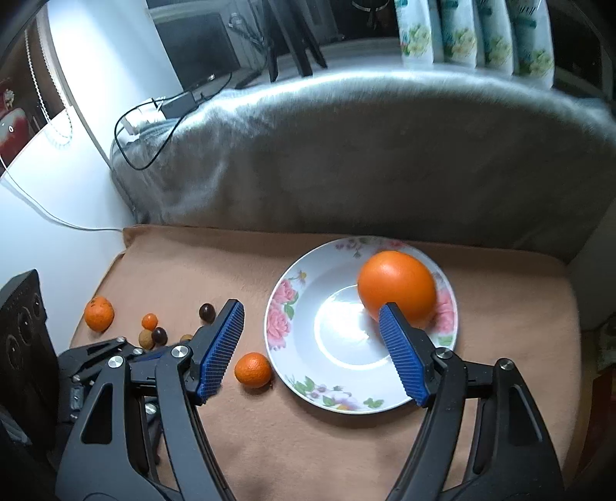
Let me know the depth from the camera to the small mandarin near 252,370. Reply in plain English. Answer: 192 mm.
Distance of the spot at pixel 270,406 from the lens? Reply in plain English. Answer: Depth: 188 mm.
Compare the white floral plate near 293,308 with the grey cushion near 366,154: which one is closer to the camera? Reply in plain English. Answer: The closer one is the grey cushion.
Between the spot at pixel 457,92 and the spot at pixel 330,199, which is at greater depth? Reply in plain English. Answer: The spot at pixel 330,199 sits farther back.
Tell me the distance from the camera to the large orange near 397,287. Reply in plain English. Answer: It's roughly 177 mm from the lens.
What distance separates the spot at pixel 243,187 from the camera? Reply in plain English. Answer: Roughly 258 mm.
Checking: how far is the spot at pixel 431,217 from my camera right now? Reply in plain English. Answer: Around 220 mm.
